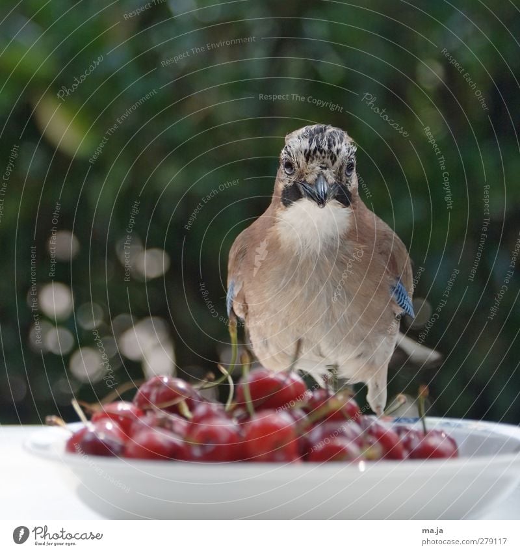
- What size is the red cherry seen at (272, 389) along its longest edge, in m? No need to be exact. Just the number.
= 0.03
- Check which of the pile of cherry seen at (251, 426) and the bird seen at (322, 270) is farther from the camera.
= bird
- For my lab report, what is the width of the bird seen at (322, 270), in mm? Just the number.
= 89
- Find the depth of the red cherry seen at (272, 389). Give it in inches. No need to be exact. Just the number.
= 16
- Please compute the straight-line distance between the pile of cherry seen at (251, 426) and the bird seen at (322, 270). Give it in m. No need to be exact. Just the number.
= 0.16
